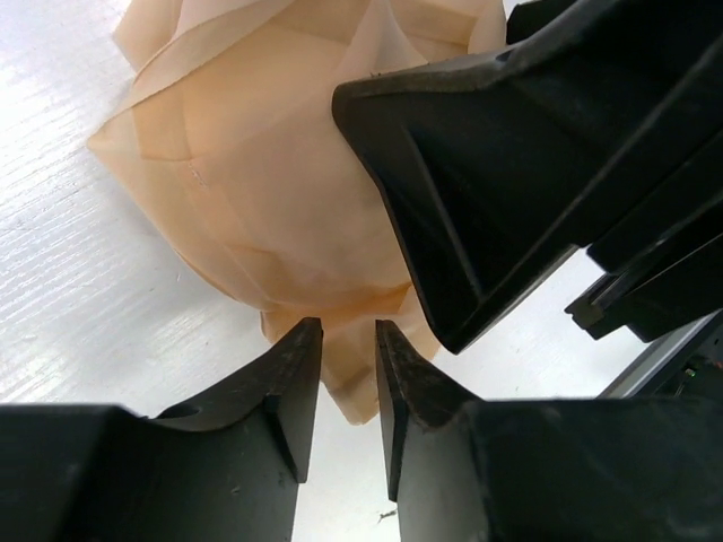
3D distance between the bra @ <259, 182> and pixel <550, 99>: 9.2 cm.
pixel <87, 108> z distance from camera: 13.8 cm.
camera depth of the bra @ <259, 182>: 13.4 cm.
lens-to-pixel <550, 99> distance: 6.4 cm.
pixel <359, 289> camera distance: 15.5 cm.
pixel <496, 290> z-depth: 9.5 cm.
depth offset pixel <560, 378> relative to pixel <407, 35>: 18.0 cm.
pixel <83, 62> to pixel <87, 108> straight line: 1.3 cm.
